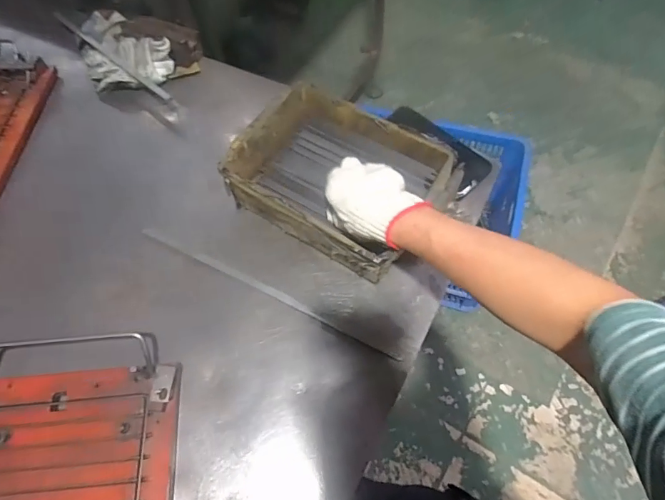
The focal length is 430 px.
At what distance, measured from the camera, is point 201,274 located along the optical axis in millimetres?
535

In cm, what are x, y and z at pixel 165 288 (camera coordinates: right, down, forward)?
(-20.3, 4.6, 52.8)

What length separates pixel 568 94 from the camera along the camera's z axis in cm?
151.8

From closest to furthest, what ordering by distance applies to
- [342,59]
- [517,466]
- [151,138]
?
1. [151,138]
2. [517,466]
3. [342,59]

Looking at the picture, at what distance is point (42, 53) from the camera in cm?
70.6

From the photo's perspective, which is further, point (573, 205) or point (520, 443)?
point (573, 205)

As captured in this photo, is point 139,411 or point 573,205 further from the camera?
point 573,205

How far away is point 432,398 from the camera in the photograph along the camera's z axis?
113.1cm

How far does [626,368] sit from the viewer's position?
0.265m

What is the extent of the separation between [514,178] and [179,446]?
1.021 metres

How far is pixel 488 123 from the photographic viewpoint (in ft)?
5.150

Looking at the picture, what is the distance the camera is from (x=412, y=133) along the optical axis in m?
0.536

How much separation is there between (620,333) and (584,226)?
122.5 centimetres

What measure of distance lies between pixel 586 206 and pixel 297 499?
1.321 meters

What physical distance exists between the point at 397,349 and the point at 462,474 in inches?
29.18

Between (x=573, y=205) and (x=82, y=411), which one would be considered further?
(x=573, y=205)

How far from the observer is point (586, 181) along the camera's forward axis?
4.595 ft

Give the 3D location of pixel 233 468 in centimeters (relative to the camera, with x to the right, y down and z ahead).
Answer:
(-10.0, 22.1, 44.1)

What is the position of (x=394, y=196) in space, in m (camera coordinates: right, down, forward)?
(0.068, -0.059, 0.482)

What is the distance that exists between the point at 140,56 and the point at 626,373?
2.423 ft

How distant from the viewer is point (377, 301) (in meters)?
0.517

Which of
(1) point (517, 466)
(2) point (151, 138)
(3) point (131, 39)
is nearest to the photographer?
(2) point (151, 138)

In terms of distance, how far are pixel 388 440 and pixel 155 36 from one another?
3.282 ft
